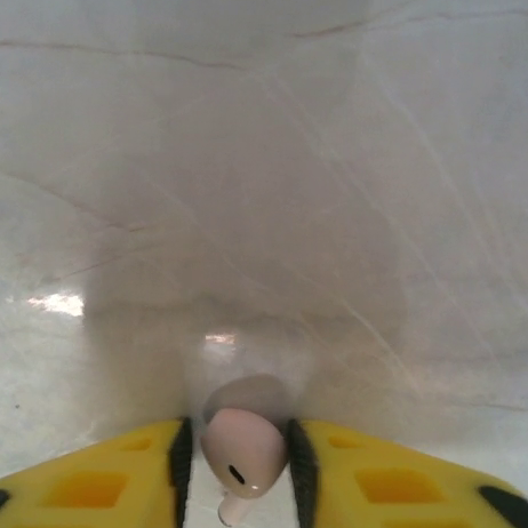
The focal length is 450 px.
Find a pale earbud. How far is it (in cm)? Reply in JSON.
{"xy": [244, 447], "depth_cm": 8.4}
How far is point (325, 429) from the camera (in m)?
0.082
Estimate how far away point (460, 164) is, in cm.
6.4
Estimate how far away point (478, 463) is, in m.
0.094
